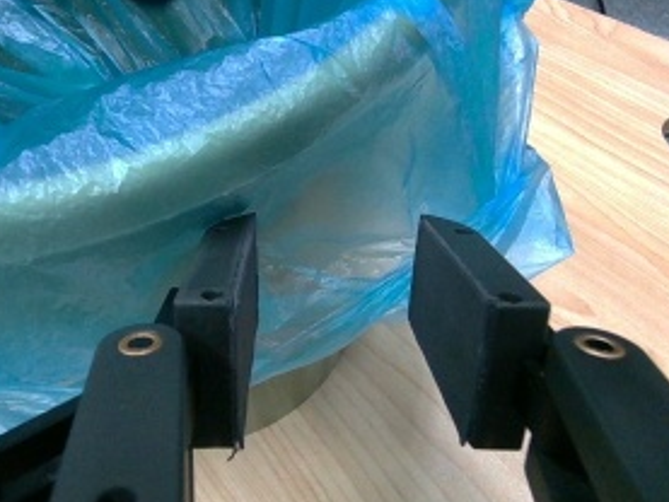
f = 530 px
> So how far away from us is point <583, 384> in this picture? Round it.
6 cm.
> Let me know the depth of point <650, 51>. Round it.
42 cm.
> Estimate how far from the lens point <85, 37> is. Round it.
21 cm.
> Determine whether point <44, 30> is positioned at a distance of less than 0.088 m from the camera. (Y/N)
N.
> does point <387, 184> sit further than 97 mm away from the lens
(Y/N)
Y.
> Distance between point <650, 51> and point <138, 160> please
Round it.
45 cm.
